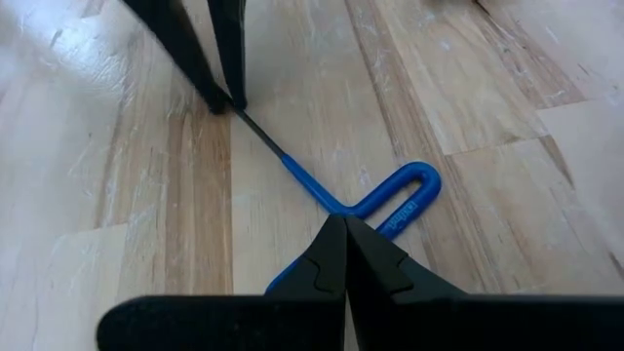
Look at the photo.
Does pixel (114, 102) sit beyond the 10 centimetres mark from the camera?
Yes
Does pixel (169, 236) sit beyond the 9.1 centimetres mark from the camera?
Yes
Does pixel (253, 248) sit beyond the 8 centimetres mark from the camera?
Yes
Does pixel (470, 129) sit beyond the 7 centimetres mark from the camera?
Yes
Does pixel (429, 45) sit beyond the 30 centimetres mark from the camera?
No
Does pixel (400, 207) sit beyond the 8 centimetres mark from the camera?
Yes
